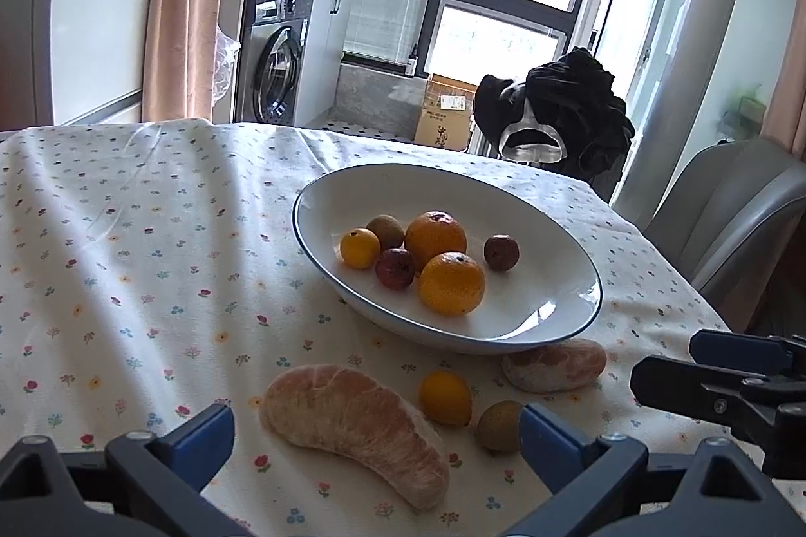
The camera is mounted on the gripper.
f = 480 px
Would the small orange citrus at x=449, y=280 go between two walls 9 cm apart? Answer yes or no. Yes
